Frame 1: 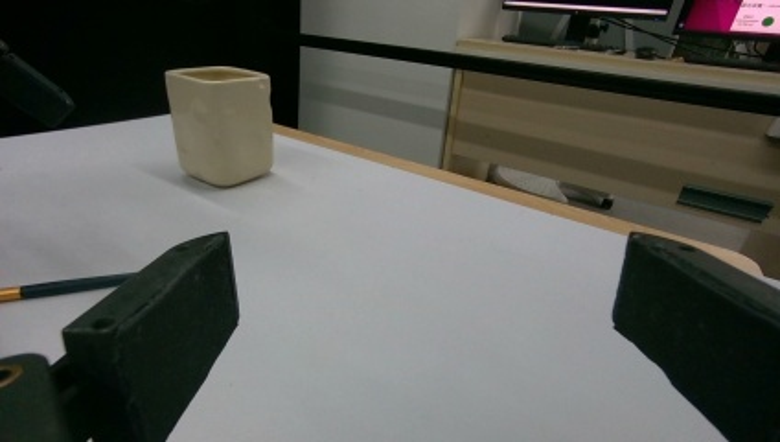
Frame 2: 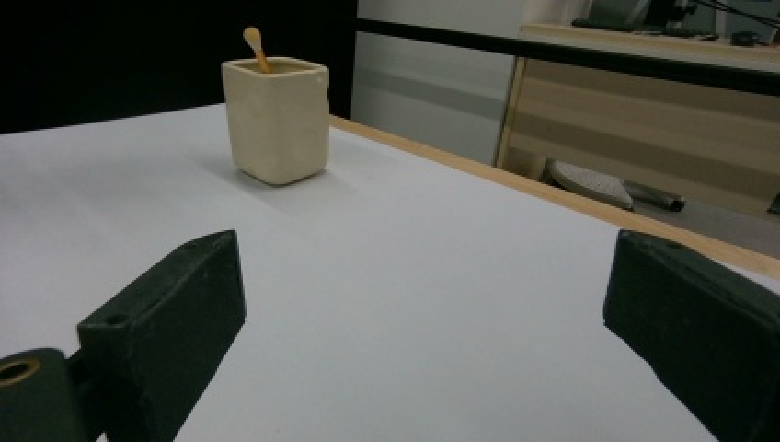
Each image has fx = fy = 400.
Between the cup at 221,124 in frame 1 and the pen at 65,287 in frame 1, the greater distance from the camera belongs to the cup.
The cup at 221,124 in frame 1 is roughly 96 millimeters across.
